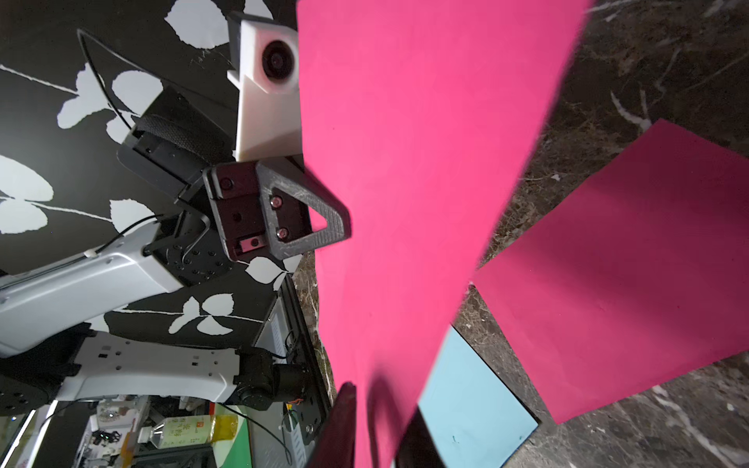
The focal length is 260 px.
### gripper to the pink sheet seen at x=614, y=295: go left or go right?
Right

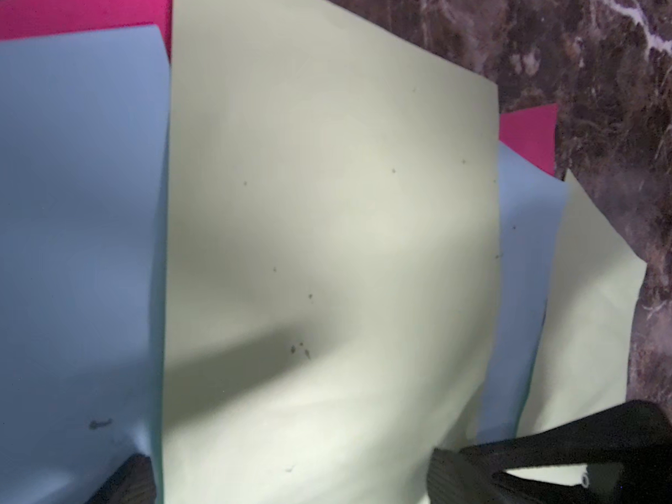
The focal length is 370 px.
### gripper to the light blue sheet seen at x=533, y=196: go left or go right?
Right

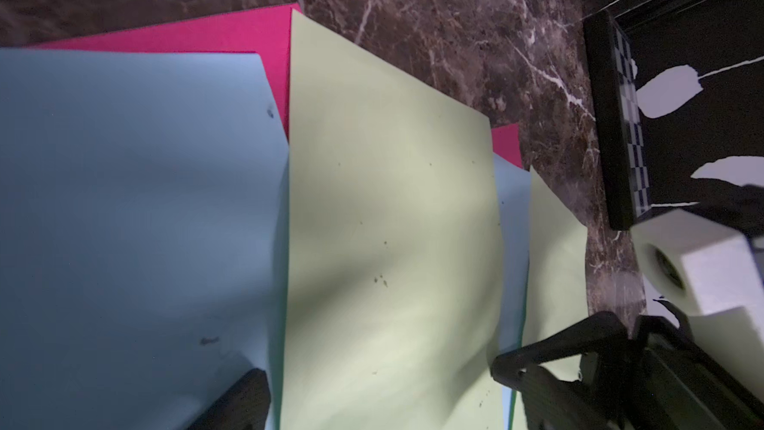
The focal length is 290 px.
### gripper to the light blue sheet seen at x=137, y=148: go left or go right?
Left

